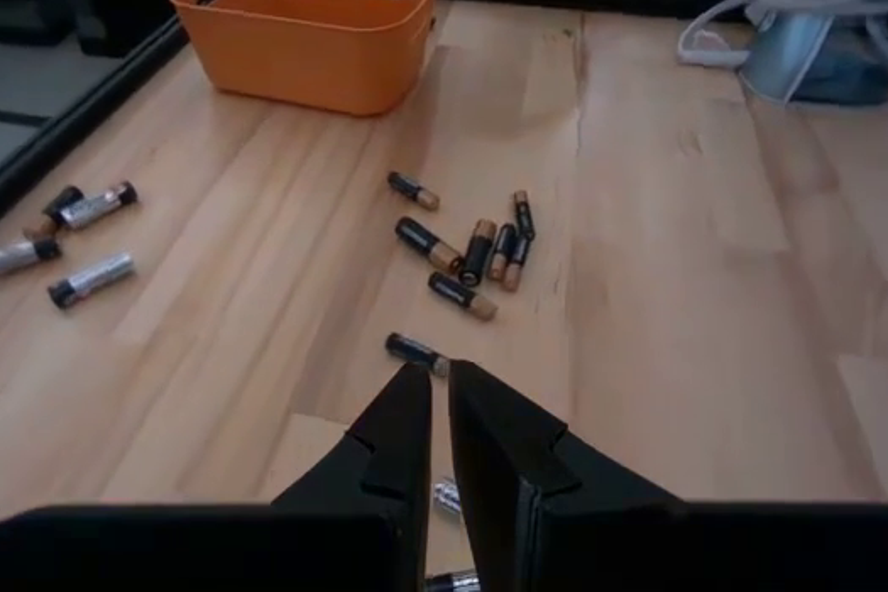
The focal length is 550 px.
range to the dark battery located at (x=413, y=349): 29.3 cm
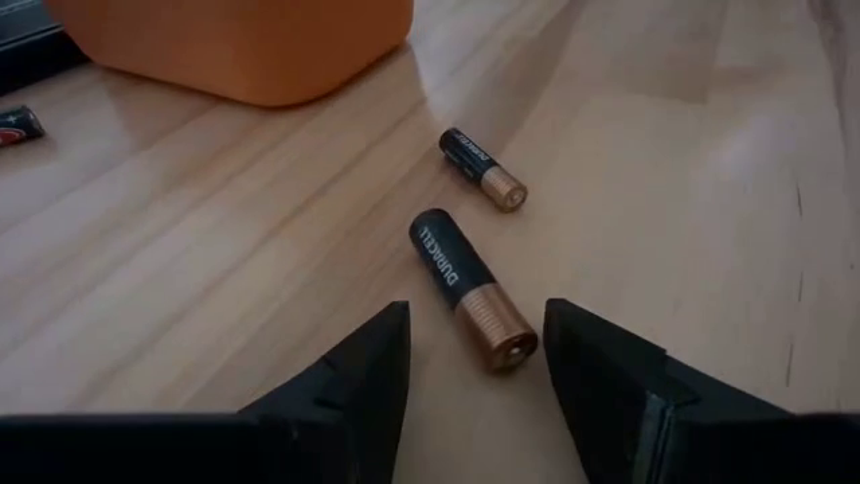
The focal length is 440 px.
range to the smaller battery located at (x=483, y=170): 14.5 cm
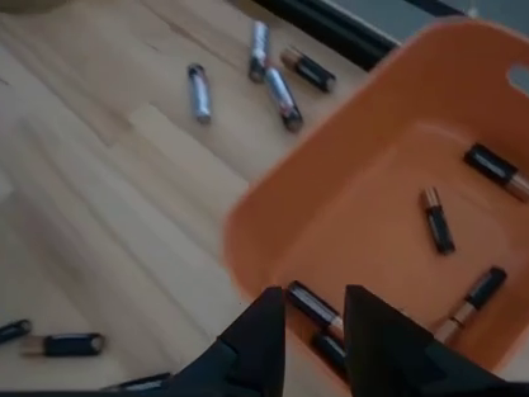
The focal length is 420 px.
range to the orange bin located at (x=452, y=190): 27.5 cm
